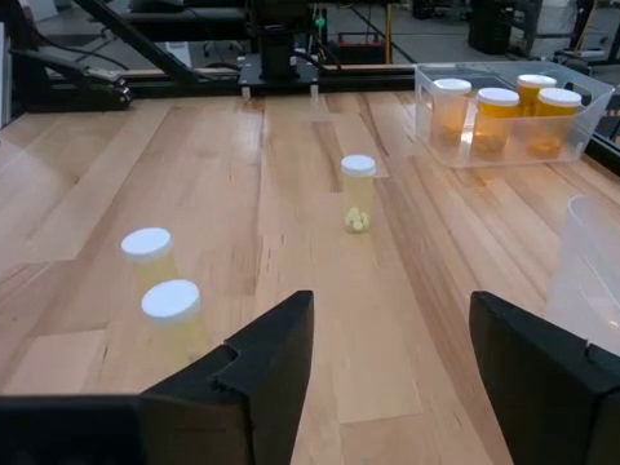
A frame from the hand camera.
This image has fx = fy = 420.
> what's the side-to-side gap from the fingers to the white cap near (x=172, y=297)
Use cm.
That's 10.3 cm left.
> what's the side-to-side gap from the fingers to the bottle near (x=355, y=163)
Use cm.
That's 1.4 cm left.
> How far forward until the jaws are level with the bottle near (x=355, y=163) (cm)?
23.8 cm along the approach axis.
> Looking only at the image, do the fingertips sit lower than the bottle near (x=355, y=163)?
Yes.
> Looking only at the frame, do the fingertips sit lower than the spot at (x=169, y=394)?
No.
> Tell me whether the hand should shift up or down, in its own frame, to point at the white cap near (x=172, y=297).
Go down.
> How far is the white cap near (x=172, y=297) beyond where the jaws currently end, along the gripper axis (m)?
Around 0.085 m to go.
